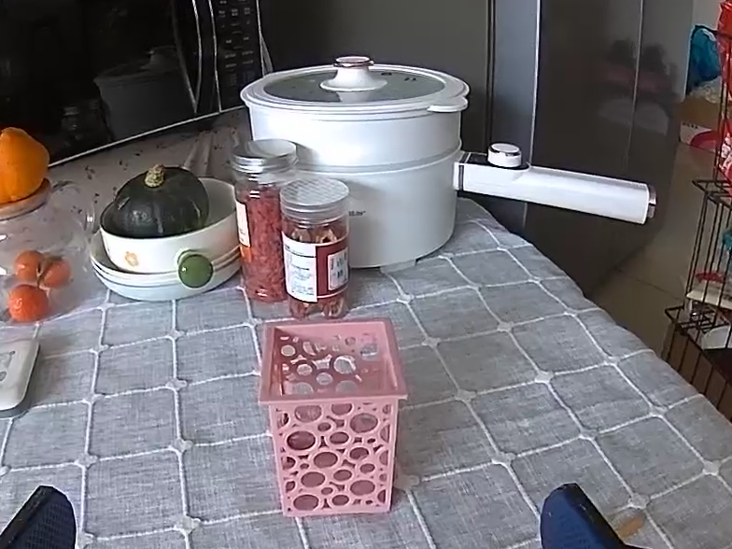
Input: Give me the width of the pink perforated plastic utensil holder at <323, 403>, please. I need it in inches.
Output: 2.6 inches.
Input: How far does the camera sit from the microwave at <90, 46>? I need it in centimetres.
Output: 55.3 centimetres.
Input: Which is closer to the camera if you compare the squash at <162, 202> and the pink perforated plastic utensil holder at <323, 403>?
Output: The pink perforated plastic utensil holder.
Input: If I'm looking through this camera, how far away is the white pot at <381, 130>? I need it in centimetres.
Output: 47.3 centimetres.
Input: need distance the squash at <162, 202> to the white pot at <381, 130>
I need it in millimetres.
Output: 214 millimetres.
